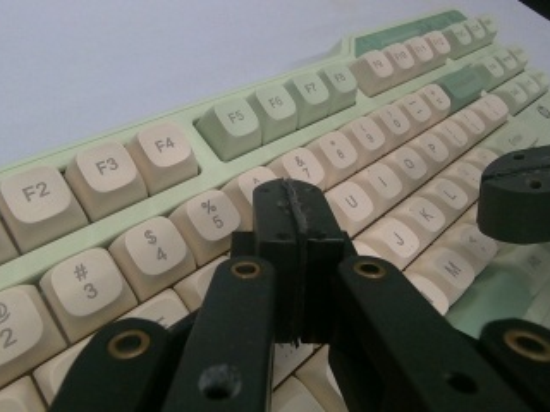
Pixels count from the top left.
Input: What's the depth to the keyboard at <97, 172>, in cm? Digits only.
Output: 9.8
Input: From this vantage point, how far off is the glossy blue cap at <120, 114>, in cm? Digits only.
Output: glossy blue cap not found
